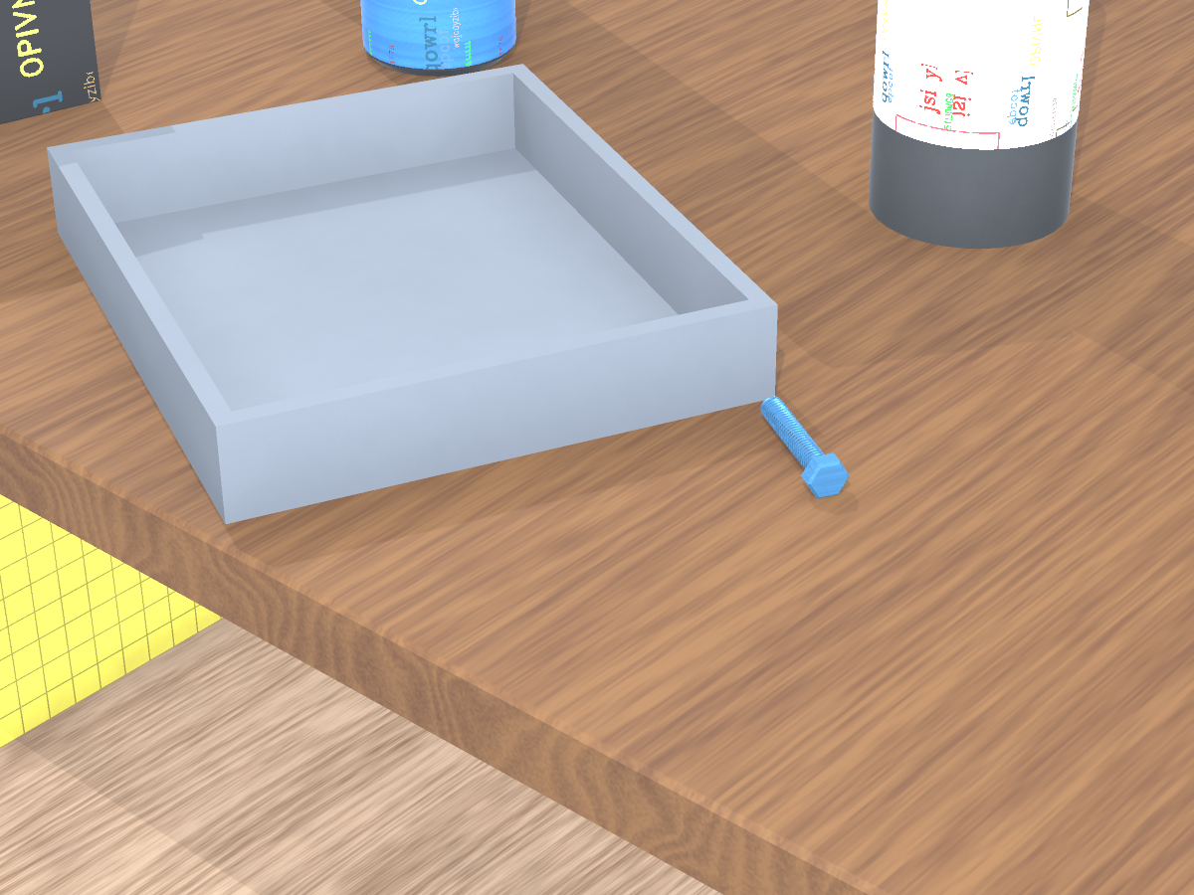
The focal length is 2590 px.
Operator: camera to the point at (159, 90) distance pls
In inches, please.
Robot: In this image, the depth of the point at (159, 90) is roughly 42.7 in.
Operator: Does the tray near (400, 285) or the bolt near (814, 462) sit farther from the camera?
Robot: Of the tray near (400, 285) and the bolt near (814, 462), the one sitting further away is the tray.
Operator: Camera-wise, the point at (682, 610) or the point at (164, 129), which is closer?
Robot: Depth-wise, of the point at (682, 610) and the point at (164, 129), the nearer is the point at (682, 610).
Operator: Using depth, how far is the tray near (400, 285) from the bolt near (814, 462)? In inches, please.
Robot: The distance of the tray near (400, 285) from the bolt near (814, 462) is about 7.7 in.
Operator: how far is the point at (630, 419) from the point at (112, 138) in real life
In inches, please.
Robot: The point at (630, 419) lies at a distance from the point at (112, 138) of about 9.8 in.
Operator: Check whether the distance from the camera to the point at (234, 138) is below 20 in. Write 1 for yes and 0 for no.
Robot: 0
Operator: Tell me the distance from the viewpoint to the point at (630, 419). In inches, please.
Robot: The z-distance from the camera to the point at (630, 419) is 33.1 in.
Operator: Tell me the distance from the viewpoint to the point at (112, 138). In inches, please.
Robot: In camera coordinates, the point at (112, 138) has a depth of 37.8 in.
